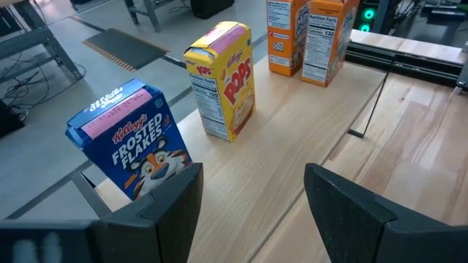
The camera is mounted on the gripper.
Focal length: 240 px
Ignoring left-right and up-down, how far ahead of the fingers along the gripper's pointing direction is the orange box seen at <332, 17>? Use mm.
219 millimeters

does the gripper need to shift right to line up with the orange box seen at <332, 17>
yes

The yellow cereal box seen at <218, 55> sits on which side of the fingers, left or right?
left

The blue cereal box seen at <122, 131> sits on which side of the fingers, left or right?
left

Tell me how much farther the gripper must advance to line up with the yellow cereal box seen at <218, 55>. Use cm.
14.1 centimeters

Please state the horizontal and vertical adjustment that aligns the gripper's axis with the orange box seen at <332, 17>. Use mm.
right 106 millimeters and up 91 millimeters

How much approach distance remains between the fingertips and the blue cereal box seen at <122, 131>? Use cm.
7.4 centimeters

